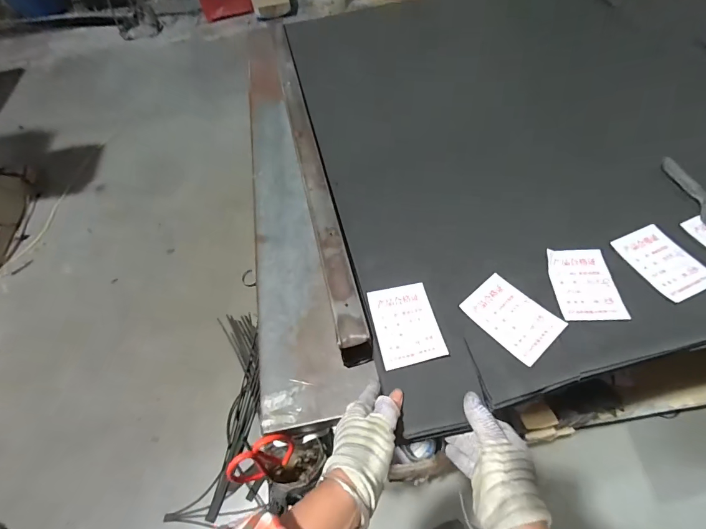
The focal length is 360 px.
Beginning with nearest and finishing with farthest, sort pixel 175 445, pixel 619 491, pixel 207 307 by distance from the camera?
1. pixel 619 491
2. pixel 175 445
3. pixel 207 307

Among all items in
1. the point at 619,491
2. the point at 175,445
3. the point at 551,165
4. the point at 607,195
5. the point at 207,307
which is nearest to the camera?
the point at 607,195

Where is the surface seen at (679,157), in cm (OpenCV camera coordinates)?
(51.2, -16.9, 56.7)

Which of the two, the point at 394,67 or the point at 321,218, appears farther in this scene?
the point at 394,67

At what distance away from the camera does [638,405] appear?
102.5cm

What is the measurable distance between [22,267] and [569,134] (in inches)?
72.30

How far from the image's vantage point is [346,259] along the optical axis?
1.629 feet

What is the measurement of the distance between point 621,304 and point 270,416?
458 mm

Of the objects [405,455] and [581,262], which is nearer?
[581,262]

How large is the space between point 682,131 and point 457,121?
0.391m

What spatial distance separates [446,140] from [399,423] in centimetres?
64.5

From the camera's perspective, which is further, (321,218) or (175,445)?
(175,445)

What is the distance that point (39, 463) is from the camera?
1.169 metres

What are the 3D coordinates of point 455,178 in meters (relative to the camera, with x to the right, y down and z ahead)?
(0.234, -0.196, 0.826)

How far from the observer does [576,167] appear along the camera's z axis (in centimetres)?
70.2

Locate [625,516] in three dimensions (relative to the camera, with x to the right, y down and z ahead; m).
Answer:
(0.756, 0.700, 1.002)

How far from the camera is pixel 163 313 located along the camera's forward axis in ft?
4.721

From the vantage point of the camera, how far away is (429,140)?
0.824 meters

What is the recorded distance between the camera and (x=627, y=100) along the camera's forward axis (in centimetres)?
63.2

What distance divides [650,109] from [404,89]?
44.8cm

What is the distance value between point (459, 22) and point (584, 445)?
3.826 ft

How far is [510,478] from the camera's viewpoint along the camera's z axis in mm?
329

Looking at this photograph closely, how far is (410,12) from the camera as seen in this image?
744mm
